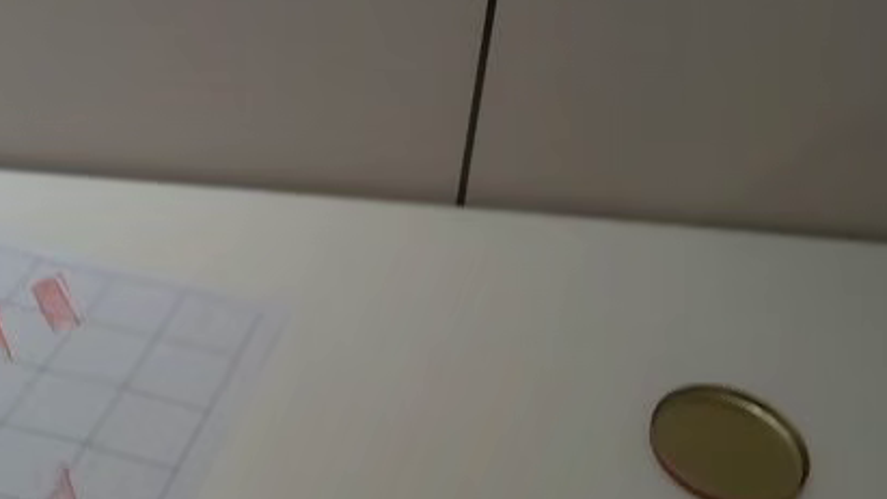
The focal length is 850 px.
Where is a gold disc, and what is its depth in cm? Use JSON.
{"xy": [726, 446], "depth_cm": 37.2}
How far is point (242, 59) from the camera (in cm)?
43.9
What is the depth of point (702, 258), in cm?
45.4
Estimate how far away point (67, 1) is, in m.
0.423
